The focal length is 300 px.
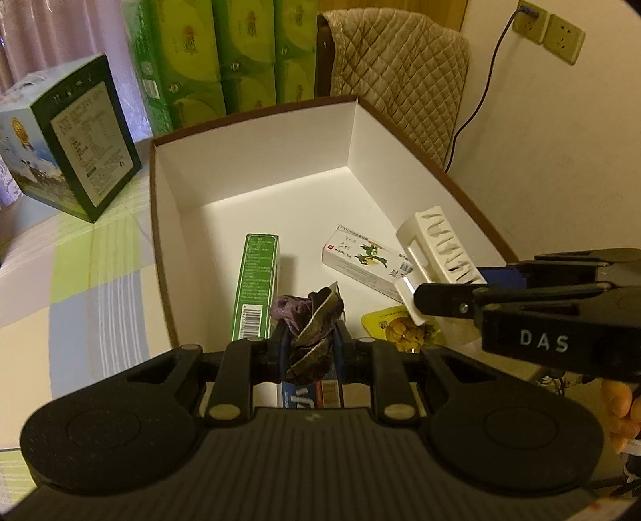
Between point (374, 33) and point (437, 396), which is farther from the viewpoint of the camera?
point (374, 33)

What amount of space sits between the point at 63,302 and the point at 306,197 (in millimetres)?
349

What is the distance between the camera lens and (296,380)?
13.5cm

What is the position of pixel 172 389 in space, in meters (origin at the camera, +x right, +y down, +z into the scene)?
(-0.036, 0.034, 0.065)

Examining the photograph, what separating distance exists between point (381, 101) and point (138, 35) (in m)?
0.468

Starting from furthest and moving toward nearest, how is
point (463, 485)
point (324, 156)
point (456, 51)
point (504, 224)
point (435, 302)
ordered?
point (504, 224) → point (456, 51) → point (324, 156) → point (435, 302) → point (463, 485)

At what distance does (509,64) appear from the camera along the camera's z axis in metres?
0.473

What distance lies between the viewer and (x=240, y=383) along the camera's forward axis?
0.239ft

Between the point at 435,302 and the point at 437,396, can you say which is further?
the point at 435,302

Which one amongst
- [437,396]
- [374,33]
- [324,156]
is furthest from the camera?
[374,33]

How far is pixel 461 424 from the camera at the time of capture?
0.169 feet

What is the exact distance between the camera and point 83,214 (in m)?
0.325

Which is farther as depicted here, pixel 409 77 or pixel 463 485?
pixel 409 77

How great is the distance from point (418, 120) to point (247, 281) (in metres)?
0.605

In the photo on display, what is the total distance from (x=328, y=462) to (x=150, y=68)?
354 millimetres

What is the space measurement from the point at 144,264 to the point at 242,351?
11.16 inches

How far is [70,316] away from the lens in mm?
264

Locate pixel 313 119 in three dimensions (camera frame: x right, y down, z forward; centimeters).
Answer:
(-0.1, -16.0, 32.9)

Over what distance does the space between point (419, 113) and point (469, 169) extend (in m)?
0.237

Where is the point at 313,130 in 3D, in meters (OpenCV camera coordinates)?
(0.000, -0.152, 0.343)

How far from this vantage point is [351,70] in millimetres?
474

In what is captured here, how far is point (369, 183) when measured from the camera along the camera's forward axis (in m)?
0.379

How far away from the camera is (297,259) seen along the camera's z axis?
1.077 feet
